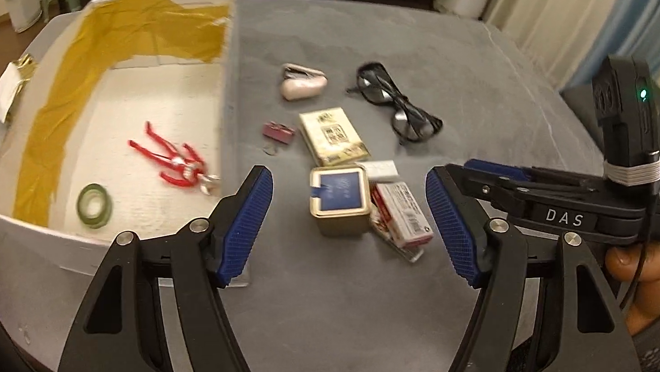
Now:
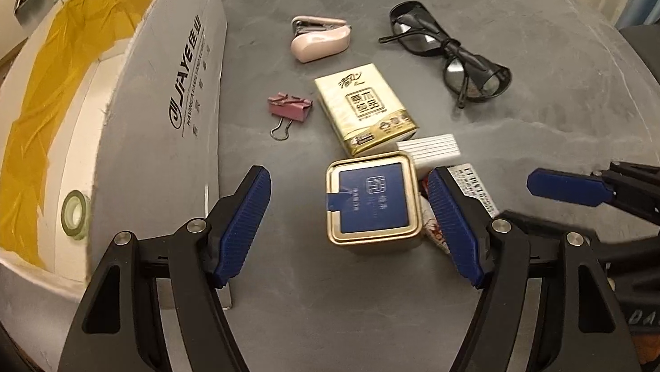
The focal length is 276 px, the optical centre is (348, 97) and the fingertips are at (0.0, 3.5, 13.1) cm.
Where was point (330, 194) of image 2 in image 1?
[313, 187]
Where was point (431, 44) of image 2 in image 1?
[385, 97]
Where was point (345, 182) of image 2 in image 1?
[323, 180]
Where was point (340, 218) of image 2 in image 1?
[319, 202]
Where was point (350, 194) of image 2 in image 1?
[326, 188]
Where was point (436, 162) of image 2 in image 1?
[382, 177]
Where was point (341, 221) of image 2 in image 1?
[320, 204]
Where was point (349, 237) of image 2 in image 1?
[325, 213]
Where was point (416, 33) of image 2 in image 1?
[375, 87]
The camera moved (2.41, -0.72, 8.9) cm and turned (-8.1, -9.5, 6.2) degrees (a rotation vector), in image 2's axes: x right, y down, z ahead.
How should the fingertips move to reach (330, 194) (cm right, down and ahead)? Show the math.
Match in image 1: (313, 187)
Lens distortion: small
Without the rotation = (313, 187) rotated by (8.1, 9.5, -6.2) degrees = (367, 146)
Parallax in y = 146 - 194 = -48 px
Pixels from centre = 146 - 97 = 49 px
Depth = (focal length * move down - pixels from centre * move ahead) / parallax = (276 * (-0.72) - 49 * 8.9) / (-48) = (-198.72 - 436.1) / (-48) = -634.82 / (-48) = 13.2 cm
Right of the camera ≈ -0.9 cm
Down from the camera ≈ 4.8 cm
From the fingertips = (right, down, depth) - fingertips = (-0.9, 4.8, 13.2) - (0.0, 3.5, 13.1) = (-0.9, 1.3, 0.1) cm
Between the fingers? maybe
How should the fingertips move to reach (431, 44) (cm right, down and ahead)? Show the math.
Match in image 1: (385, 97)
Lens distortion: small
Without the rotation = (385, 97) rotated by (8.1, 9.5, -6.2) degrees = (431, 50)
Parallax in y = 50 - 44 = 6 px, too small to triangulate
Estimated depth ≈ 26.7 cm
Right of the camera ≈ 8.4 cm
Down from the camera ≈ -5.3 cm
From the fingertips = (right, down, depth) - fingertips = (8.4, -5.3, 26.7) - (0.0, 3.5, 13.1) = (8.4, -8.8, 13.6) cm
Between the fingers? no
